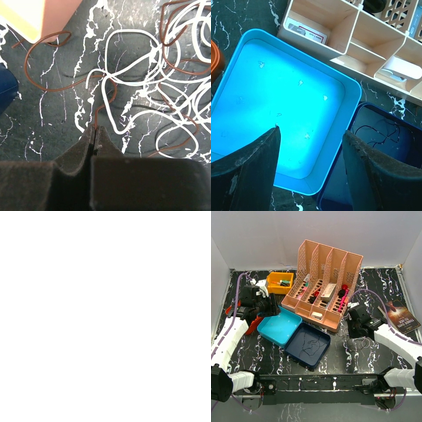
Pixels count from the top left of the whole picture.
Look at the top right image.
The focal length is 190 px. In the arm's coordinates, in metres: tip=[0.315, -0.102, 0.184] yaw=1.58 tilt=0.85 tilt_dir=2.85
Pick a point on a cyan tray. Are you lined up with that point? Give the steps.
Cyan tray: at (356, 88)
Going straight down, the gripper lands at: (277, 110)
Error right in the image ≈ 0.111 m
Error up in the image ≈ 0.036 m
Image right, in the arm's axes = (cos(yaw), sin(yaw)) = (cos(1.58), sin(1.58)) = (-0.009, 1.000)
Image up, in the arm's axes = (-sin(yaw), cos(yaw)) = (-1.000, -0.009)
Move = error right × image right + error up × image up = 0.111 × (-0.009, 1.000) + 0.036 × (-1.000, -0.009) = (-0.037, 0.111) m
New position = tip + move = (0.315, -0.102) + (-0.037, 0.111) = (0.278, 0.009) m
Length of the move = √((-0.037)² + 0.111²) = 0.117 m
Lined up (within 0.02 m)? 0.117 ≥ 0.02, so no
